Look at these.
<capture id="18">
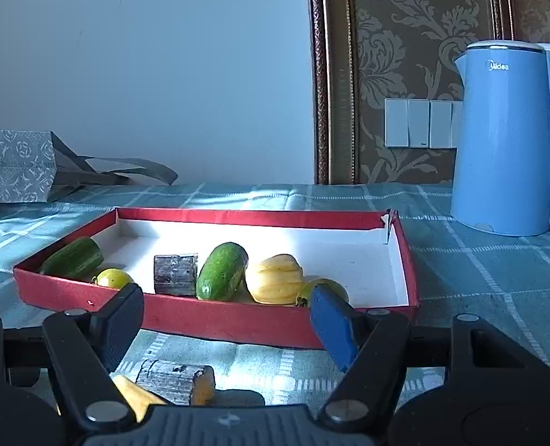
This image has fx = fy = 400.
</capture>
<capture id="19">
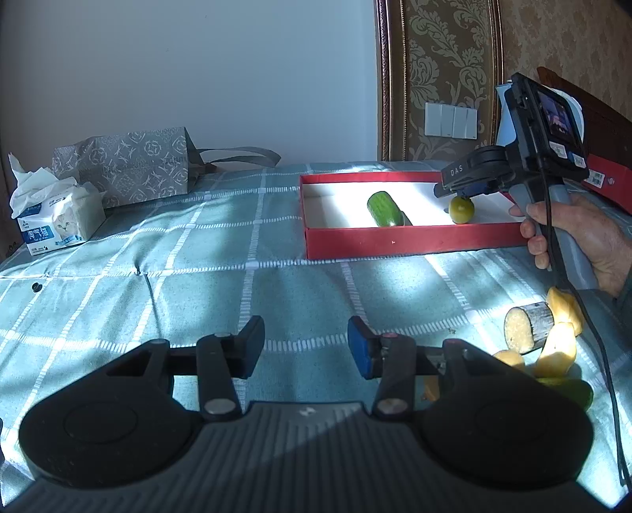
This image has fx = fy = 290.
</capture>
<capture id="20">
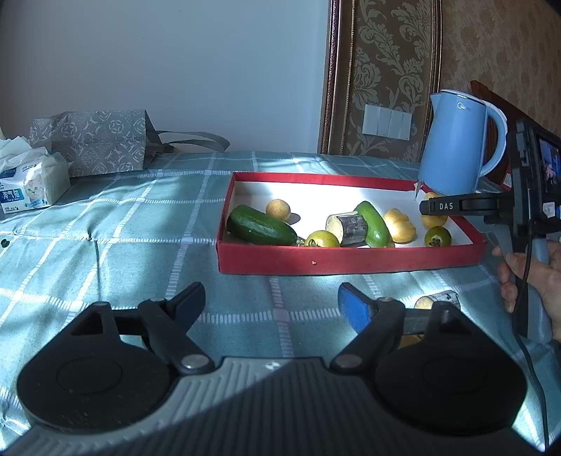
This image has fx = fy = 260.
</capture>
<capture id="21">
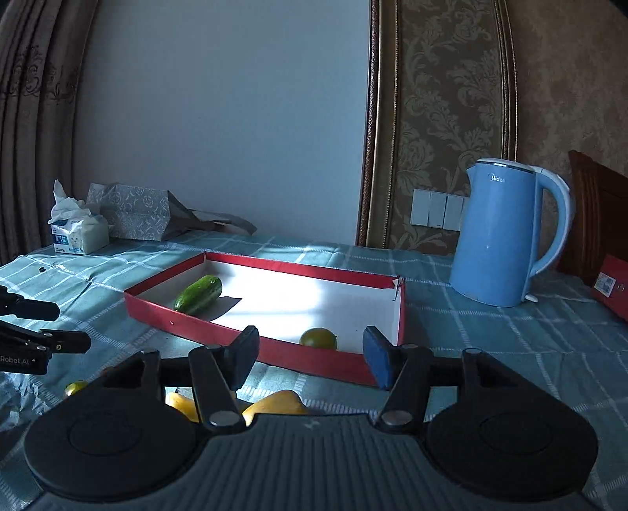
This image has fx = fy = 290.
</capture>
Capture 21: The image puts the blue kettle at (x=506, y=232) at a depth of 15.1 in.
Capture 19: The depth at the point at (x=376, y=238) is 10.8 in.
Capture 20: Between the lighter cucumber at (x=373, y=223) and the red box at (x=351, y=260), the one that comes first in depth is the red box.
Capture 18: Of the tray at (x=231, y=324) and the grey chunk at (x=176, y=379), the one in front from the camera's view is the grey chunk.
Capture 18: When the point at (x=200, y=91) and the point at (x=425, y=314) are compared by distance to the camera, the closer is the point at (x=425, y=314).
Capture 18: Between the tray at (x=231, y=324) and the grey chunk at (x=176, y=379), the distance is 3.0 in.
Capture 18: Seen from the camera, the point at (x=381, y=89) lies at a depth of 27.6 in.
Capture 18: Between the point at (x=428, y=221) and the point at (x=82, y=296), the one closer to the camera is the point at (x=82, y=296).
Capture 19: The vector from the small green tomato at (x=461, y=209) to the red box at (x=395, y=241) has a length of 4.4 in.
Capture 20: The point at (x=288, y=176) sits 15.0 in from the camera.
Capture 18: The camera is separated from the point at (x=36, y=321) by 10.9 in.
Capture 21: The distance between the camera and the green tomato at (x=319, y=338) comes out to 10.3 in.
